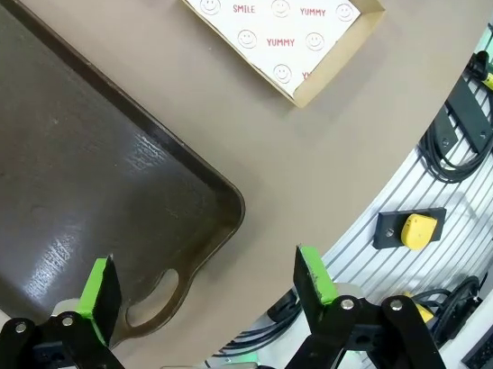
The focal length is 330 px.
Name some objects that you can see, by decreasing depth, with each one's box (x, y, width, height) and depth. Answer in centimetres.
1. yellow and black device: [373, 208, 73, 42], 44.4 cm
2. yellow and black device: [403, 292, 31, 32], 44.3 cm

